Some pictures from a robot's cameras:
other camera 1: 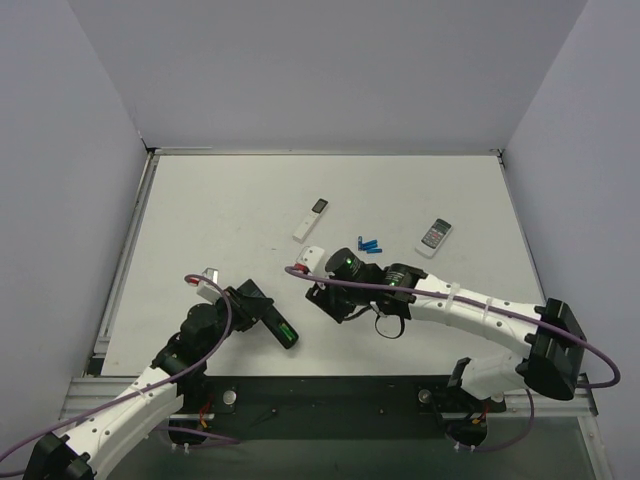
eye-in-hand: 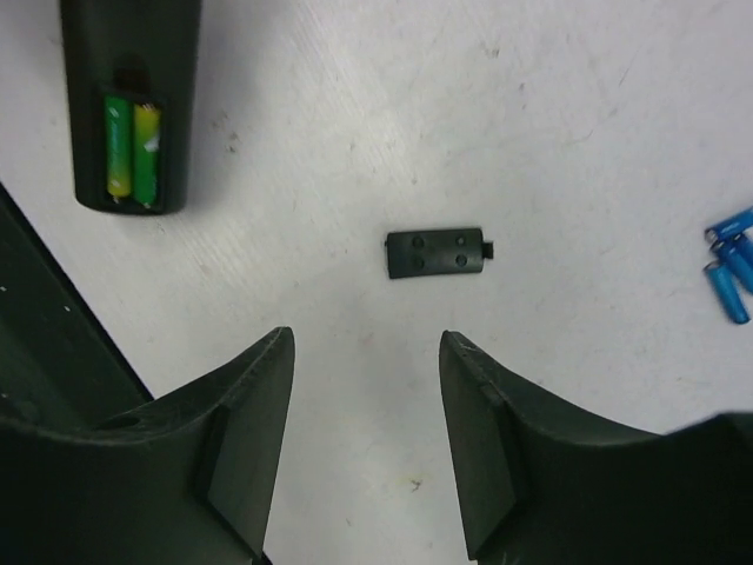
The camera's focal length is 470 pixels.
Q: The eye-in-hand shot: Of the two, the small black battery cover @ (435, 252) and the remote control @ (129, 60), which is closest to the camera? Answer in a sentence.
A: The remote control is nearer the lens.
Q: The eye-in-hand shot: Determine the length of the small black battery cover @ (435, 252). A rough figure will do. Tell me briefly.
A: around 0.06m
